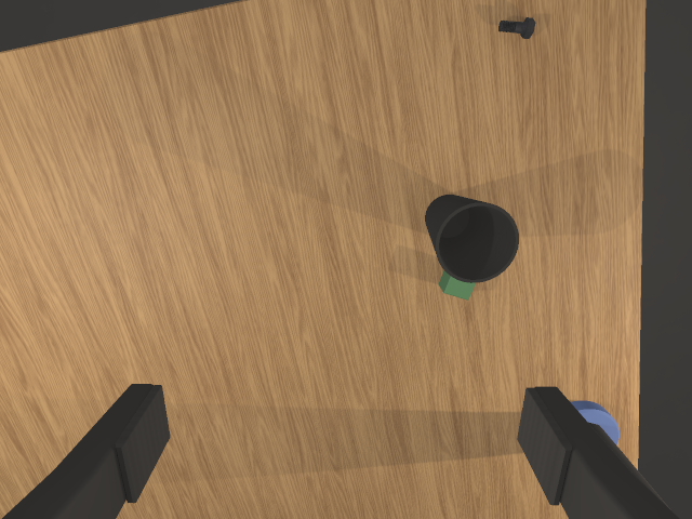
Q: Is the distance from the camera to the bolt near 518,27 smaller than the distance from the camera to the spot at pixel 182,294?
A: yep
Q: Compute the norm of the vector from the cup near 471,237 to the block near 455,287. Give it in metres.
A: ~0.056 m
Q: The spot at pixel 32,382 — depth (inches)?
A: It's 20.9 in away.
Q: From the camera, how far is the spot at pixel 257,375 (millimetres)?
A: Roughly 534 mm.
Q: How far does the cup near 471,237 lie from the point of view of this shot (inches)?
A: 17.9 in.
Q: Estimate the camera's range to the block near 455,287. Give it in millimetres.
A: I'd say 471 mm.
